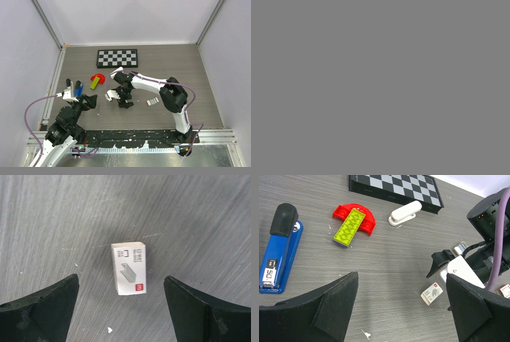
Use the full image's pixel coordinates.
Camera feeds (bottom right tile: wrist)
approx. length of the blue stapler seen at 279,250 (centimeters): 15.0
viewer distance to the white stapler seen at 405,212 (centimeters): 41.8
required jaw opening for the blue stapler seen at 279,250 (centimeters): 5.0
